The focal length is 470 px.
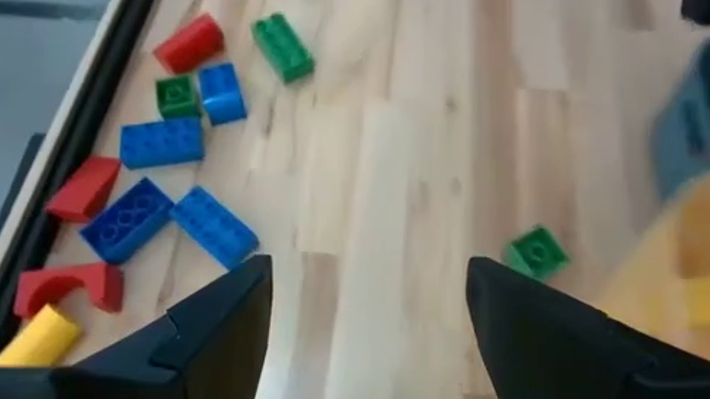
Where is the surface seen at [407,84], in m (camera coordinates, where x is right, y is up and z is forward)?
(0.046, 0.103, 0.419)

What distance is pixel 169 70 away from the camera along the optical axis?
407 mm

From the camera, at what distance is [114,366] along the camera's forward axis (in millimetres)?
56

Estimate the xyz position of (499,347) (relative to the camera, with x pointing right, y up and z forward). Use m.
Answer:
(0.027, -0.028, 0.090)

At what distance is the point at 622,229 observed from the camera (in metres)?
0.366

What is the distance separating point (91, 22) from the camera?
5.135ft

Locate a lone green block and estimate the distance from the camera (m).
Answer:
[535, 252], 0.339 m

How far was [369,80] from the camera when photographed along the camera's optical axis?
0.421m

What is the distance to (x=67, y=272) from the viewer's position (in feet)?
1.020

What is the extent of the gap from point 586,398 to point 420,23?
16.99 inches

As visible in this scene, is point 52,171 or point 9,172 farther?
point 9,172

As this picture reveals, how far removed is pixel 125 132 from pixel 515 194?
0.317 m

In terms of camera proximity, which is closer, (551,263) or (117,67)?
(551,263)

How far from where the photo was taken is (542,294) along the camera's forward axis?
8.2 centimetres

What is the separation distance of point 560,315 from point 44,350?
334 mm

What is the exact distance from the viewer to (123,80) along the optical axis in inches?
16.34

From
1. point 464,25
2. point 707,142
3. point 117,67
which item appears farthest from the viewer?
point 464,25

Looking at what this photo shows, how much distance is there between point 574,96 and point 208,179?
1.057 ft
